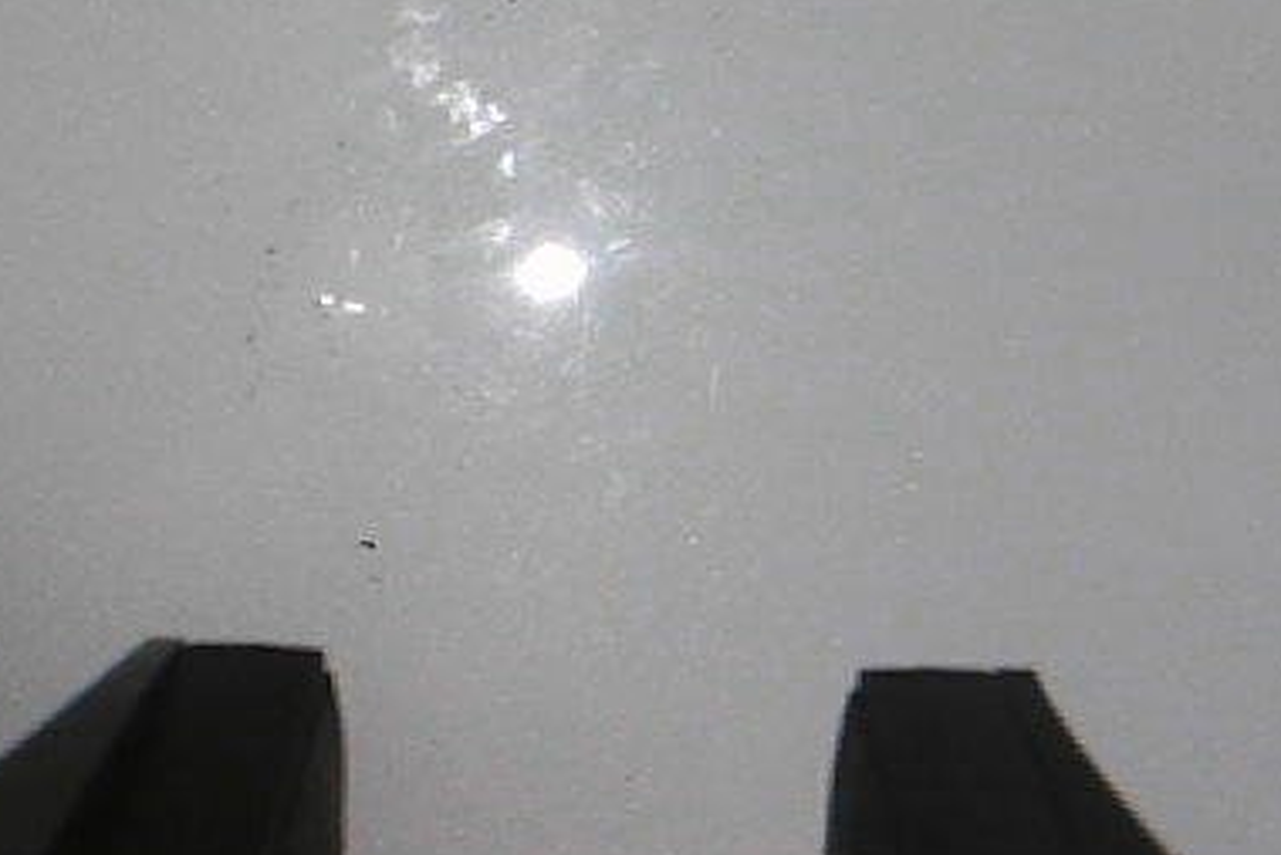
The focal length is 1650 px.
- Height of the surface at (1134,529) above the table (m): 0.000
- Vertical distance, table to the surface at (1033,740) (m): 0.193
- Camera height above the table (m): 0.298
